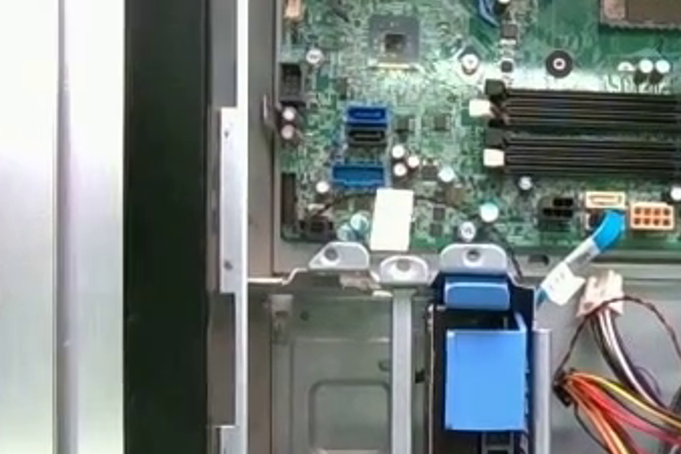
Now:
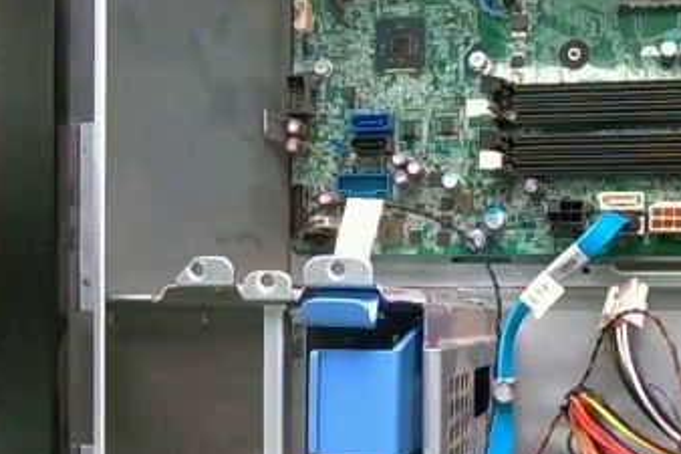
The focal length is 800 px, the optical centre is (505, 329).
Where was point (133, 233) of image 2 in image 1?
hidden
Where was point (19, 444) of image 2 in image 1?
[163, 427]
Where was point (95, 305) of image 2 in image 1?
[237, 287]
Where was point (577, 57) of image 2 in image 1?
[561, 67]
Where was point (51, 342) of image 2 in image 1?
[200, 324]
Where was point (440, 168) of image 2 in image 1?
[433, 162]
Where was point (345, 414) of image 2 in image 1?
[475, 389]
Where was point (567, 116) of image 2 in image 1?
[557, 120]
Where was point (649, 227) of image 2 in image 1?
[630, 224]
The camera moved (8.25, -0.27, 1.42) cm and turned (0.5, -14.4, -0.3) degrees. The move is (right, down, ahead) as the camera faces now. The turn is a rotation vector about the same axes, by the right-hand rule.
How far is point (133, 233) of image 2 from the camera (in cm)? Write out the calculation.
Same point in image 1: hidden, so can't triangulate
Estimated depth ≈ 24.4 cm
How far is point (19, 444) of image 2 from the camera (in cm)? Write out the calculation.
Same point in image 1: (163, 427)
Lens distortion: too large to triangulate
Estimated depth ≈ 18.5 cm
